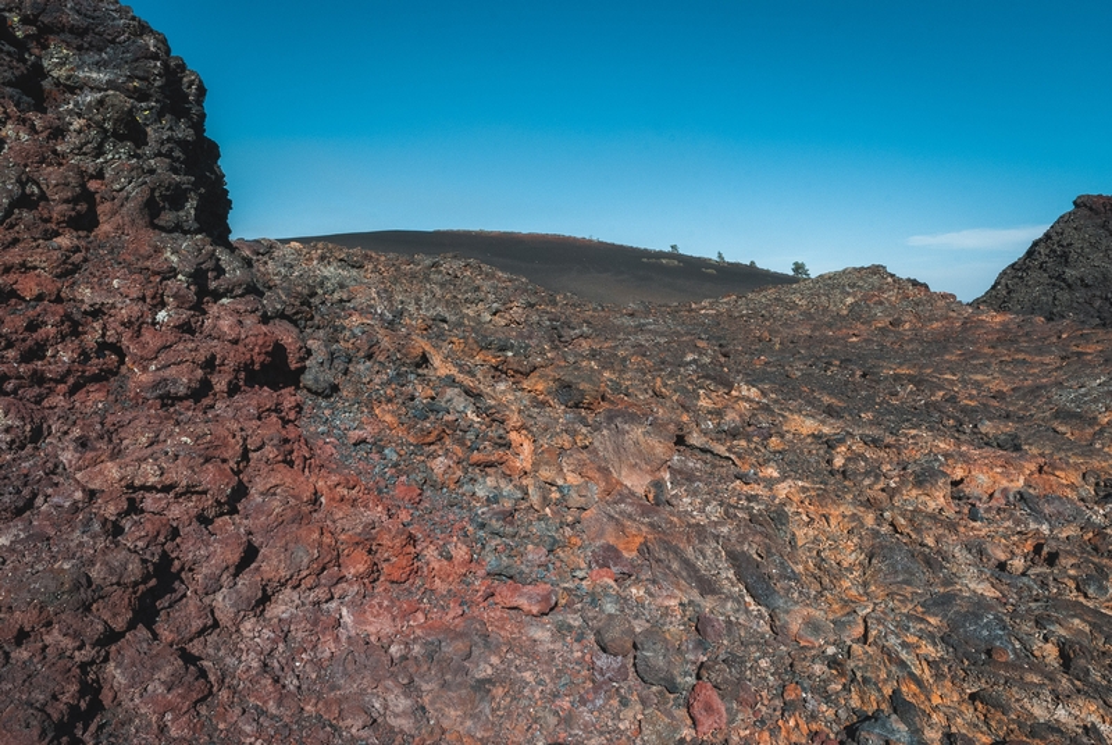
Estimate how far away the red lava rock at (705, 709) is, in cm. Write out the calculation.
Edge pixels: (697, 681), (715, 730)
Real size ≈ 31.7 cm
Size in the image = √((715 − 697)² + (730 − 681)²) = 52 px
Focal length ≈ 700 px
Distance = focal length × real size ÷ size in the image = 700 × 31.7 ÷ 52 = 426.7 cm
